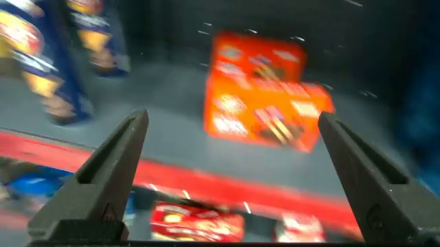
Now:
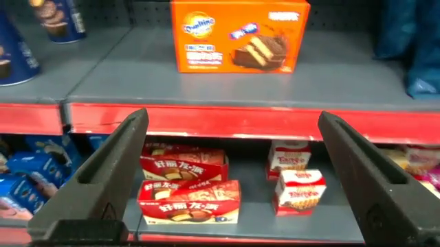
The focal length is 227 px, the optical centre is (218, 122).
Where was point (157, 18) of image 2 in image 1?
[193, 60]
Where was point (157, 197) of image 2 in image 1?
[168, 221]
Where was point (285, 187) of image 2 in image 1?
[286, 233]
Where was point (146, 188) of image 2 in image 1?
[159, 209]
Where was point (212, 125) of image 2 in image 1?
[228, 194]
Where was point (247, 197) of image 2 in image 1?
[250, 228]
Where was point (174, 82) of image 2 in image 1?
[201, 145]
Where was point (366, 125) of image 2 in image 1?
hidden
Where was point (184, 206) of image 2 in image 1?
[191, 232]
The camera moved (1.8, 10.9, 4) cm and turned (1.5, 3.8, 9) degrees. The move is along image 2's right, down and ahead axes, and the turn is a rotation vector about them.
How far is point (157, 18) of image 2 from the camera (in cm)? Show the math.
Same point in image 1: (193, 60)
Lens distortion: small
Corrected for the turn = (193, 60) rotated by (-1.5, -3.8, -9) degrees = (169, 72)
Shift in y = 72 - 18 = 54 px
Pixels from centre = 72 - 122 = -50 px
Depth = (focal length * move down - pixels from centre * move ahead) / shift = (227 * 10.9 - (-50) * 4) / 54 = (2474.3 - (-200)) / 54 = 2674.3 / 54 = 49.5 cm
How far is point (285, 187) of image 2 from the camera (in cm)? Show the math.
Same point in image 1: (286, 233)
Lens distortion: small
Corrected for the turn = (286, 233) rotated by (-1.5, -3.8, -9) degrees = (287, 227)
Shift in y = 227 - 187 = 40 px
Pixels from centre = 227 - 122 = 105 px
Depth = (focal length * move down - pixels from centre * move ahead) / shift = (227 * 10.9 - 105 * 4) / 40 = (2474.3 - 420) / 40 = 2054.3 / 40 = 51.4 cm
